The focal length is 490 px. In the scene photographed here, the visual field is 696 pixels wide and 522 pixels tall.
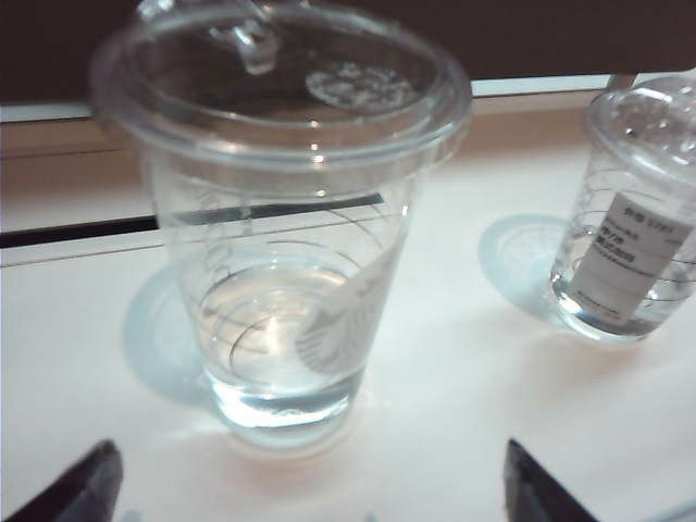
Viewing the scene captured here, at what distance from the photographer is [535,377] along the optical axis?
24.1 centimetres

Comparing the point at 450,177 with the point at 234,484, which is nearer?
the point at 234,484

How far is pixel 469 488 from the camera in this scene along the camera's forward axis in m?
0.198

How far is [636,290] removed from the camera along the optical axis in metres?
0.234

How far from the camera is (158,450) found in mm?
198

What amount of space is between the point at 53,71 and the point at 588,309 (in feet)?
1.210

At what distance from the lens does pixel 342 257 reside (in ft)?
0.962

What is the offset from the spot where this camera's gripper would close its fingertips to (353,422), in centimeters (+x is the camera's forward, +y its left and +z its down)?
(11.9, -0.8, 3.2)

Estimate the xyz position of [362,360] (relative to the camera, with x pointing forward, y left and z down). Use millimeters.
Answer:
(238, -3, 48)

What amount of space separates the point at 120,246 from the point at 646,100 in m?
0.281

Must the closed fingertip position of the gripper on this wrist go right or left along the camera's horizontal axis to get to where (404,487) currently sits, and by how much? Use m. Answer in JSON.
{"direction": "right", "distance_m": 0.028}

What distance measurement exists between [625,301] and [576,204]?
5.2 centimetres

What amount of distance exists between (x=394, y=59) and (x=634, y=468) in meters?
0.335

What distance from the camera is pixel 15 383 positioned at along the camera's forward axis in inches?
8.39

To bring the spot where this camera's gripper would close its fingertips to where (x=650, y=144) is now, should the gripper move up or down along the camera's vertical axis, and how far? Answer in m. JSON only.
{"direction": "up", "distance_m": 0.087}

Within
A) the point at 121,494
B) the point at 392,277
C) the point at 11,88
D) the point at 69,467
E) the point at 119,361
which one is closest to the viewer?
the point at 121,494

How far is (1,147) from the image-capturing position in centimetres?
34.2

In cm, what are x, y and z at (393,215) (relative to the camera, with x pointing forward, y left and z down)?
(32.8, -2.4, -3.1)

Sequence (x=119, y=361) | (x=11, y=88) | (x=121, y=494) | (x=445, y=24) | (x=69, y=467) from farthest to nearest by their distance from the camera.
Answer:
(x=445, y=24) > (x=11, y=88) > (x=119, y=361) > (x=69, y=467) > (x=121, y=494)

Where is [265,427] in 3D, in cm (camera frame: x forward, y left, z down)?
(20.9, 3.8, 7.0)

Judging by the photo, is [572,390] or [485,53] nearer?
[572,390]

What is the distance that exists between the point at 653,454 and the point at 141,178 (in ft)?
1.065

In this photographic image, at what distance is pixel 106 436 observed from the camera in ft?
0.656

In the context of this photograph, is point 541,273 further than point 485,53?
No

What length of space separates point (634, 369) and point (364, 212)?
0.586ft

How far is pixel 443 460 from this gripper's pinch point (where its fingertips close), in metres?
0.127

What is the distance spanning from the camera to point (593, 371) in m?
0.248
